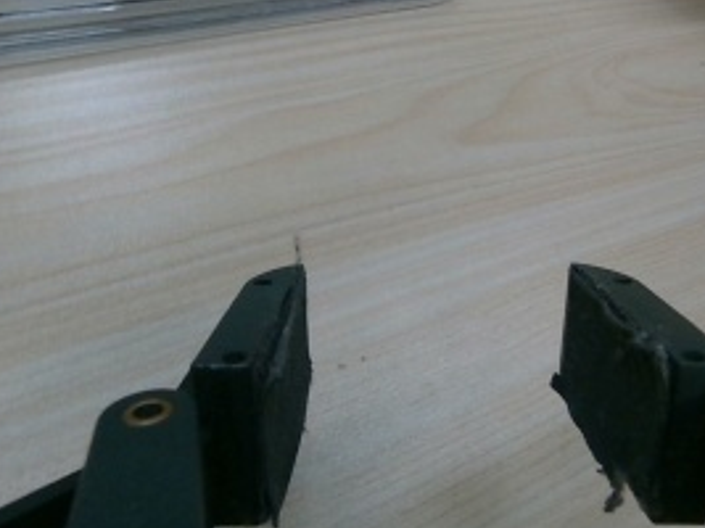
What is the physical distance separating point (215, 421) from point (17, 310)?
0.269 ft

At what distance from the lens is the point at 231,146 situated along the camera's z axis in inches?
6.60

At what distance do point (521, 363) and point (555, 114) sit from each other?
0.10 metres

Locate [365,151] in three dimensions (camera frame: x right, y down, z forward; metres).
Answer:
(0.004, -0.034, 0.175)

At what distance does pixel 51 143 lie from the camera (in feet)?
0.52

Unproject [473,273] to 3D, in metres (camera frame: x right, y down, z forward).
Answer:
(0.033, 0.003, 0.154)

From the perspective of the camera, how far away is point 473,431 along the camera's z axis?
12.8 cm

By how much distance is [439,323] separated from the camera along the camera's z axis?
14.3 cm

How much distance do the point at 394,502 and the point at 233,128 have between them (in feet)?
0.37

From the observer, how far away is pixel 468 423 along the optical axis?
129 mm

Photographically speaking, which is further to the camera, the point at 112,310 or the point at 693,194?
the point at 693,194

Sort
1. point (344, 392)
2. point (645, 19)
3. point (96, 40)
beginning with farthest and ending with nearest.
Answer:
point (645, 19) > point (96, 40) > point (344, 392)

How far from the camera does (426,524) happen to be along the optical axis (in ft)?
0.38

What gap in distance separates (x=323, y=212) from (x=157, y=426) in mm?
99

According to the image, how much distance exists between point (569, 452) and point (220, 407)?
0.09 m

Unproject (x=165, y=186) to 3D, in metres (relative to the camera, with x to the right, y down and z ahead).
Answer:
(-0.049, -0.021, 0.156)

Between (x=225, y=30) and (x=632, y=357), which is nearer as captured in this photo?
(x=632, y=357)

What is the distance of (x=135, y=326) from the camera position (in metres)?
0.13

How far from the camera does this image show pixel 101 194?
0.496ft

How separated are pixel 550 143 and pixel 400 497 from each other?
129 millimetres

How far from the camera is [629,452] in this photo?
0.08 meters

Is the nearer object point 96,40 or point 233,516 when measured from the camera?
point 233,516

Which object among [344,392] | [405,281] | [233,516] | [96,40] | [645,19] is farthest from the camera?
[645,19]
